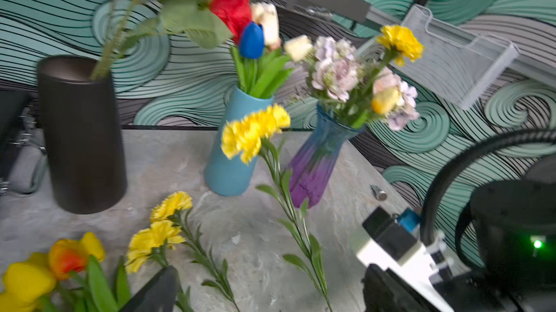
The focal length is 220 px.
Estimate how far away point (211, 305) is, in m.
0.327
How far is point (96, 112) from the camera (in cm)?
28.5
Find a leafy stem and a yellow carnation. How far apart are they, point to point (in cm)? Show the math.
Leafy stem: pixel (203, 258), depth ≈ 36.1 cm
Yellow carnation: pixel (397, 39), depth ≈ 34.0 cm
Difference in the image plane ≈ 43.9 cm
Depth difference = 36.1 - 34.0 = 2.1 cm
Distance = √(difference in the image plane² + depth difference²) = √(43.9² + 2.1²) = 44.0 cm
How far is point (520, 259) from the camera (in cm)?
16.5
